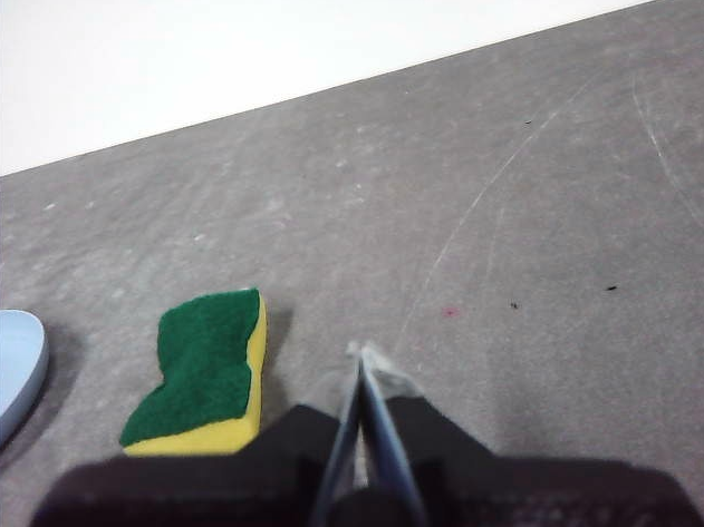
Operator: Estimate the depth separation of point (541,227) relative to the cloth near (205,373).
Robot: 7.1 centimeters.
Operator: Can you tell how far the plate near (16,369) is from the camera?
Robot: 36.9 centimeters.
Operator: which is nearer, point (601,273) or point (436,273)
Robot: Point (601,273).
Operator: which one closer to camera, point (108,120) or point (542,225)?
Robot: Point (542,225).
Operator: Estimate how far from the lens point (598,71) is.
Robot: 51.3 centimeters.
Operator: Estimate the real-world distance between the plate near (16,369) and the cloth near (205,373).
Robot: 19.6 centimeters.
